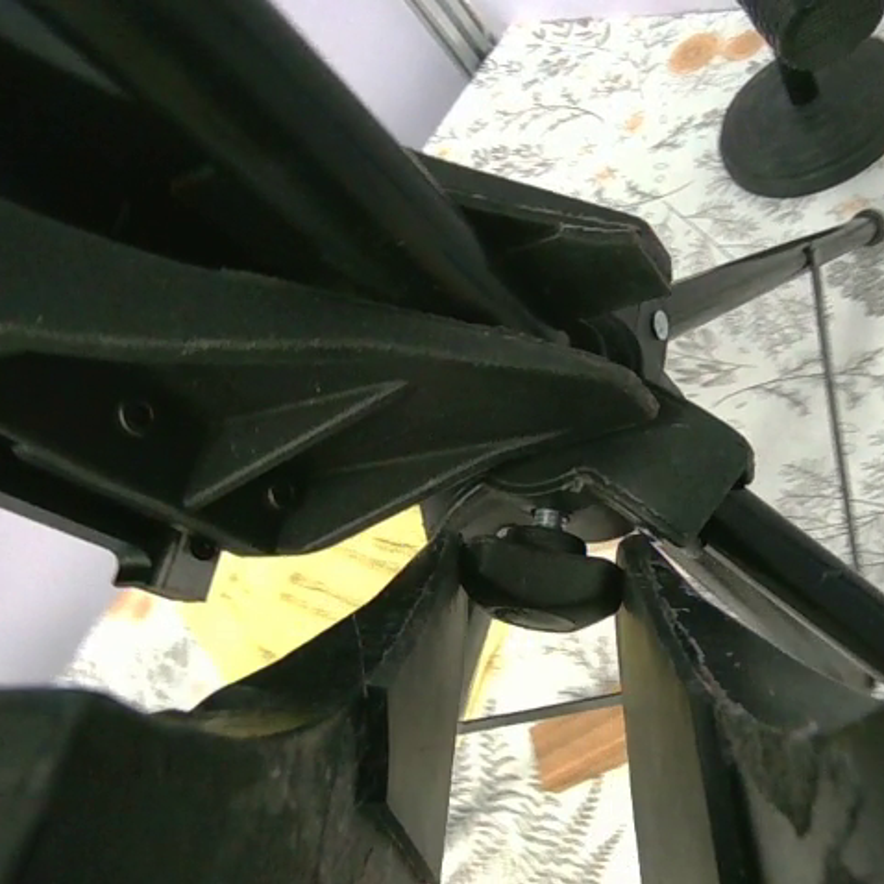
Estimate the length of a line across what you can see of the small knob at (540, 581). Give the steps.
Real span ≈ 1.8 cm
Opposite edges: (540, 526), (540, 629)
Span in the image = 629 - 526 = 103 px
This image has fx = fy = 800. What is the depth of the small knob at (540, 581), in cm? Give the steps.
Distance from the camera = focal length * real span / span in the image = 800 * 1.8 / 103 = 14.0 cm
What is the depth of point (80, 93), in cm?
11.1
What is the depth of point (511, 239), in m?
0.123
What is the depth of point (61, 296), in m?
0.099
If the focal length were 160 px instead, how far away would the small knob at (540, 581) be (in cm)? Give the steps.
Distance from the camera = focal length * real span / span in the image = 160 * 1.8 / 103 = 2.8 cm
